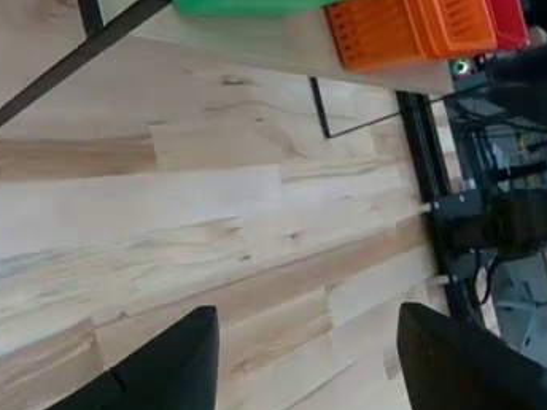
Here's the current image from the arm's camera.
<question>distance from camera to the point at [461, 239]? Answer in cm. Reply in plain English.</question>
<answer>About 74.0 centimetres.</answer>
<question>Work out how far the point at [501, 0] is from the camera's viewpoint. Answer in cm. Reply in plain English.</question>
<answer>Its depth is about 45.0 centimetres.</answer>
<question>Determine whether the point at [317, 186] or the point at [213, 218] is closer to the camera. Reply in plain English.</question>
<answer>The point at [213, 218] is in front.</answer>
